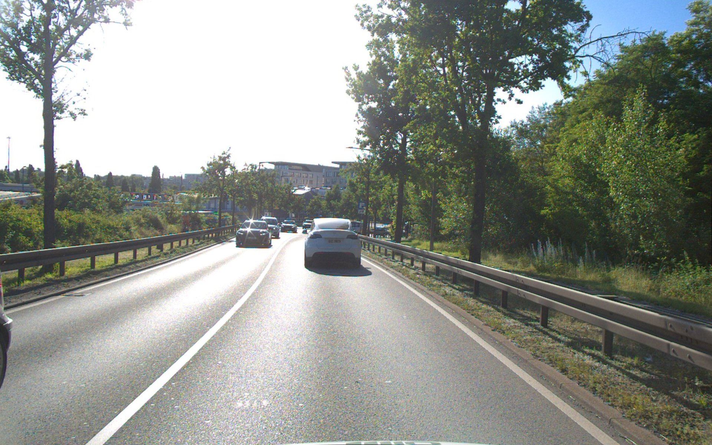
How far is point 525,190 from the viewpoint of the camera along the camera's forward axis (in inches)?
1206

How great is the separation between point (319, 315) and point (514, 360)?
396 centimetres

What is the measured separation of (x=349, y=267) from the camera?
66.5 ft

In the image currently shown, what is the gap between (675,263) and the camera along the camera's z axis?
18.5 meters

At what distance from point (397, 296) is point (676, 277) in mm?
7497

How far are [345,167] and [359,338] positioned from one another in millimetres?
31099

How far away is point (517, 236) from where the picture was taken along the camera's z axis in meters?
29.0

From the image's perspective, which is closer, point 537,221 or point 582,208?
point 582,208

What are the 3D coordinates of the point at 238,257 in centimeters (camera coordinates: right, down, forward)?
(-500, 148, 2424)

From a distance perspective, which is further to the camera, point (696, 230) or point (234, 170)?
point (234, 170)

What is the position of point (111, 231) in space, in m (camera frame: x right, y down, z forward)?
(-12.60, 0.62, 30.13)

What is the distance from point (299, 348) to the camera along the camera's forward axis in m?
7.28

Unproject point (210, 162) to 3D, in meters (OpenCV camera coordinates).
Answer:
(-12.25, -4.33, 48.61)

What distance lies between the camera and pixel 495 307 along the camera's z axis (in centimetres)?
1052

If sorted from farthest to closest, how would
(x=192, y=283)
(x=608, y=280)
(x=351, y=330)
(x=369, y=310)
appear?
(x=608, y=280) → (x=192, y=283) → (x=369, y=310) → (x=351, y=330)

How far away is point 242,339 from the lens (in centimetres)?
788

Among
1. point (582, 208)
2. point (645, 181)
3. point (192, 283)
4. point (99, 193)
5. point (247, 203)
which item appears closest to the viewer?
point (192, 283)

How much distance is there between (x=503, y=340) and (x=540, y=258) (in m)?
15.2

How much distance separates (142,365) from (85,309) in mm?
4317

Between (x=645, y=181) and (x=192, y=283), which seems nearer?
(x=192, y=283)

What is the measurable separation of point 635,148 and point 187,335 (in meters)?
16.9

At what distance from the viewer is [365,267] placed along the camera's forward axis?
2012 cm

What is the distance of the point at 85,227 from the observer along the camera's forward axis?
86.4ft
